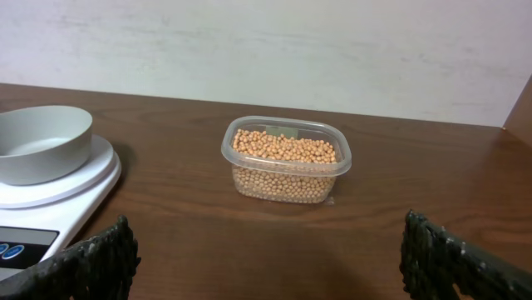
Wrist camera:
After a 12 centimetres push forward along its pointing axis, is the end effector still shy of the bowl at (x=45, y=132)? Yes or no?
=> yes
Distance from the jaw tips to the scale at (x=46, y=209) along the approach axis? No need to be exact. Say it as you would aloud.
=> fifteen centimetres
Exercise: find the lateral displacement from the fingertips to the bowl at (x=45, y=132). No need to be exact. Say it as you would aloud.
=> twenty-eight centimetres left
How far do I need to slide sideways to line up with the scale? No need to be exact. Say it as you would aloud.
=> twenty-three centimetres left
